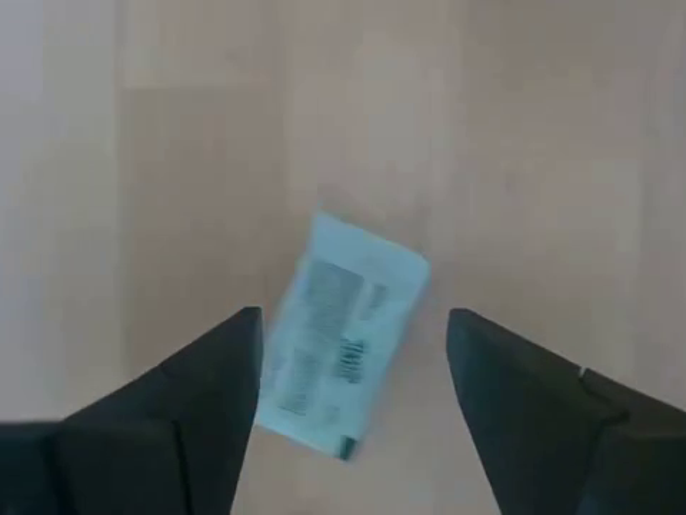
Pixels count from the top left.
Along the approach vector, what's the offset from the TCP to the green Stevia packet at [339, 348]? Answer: 13 mm.
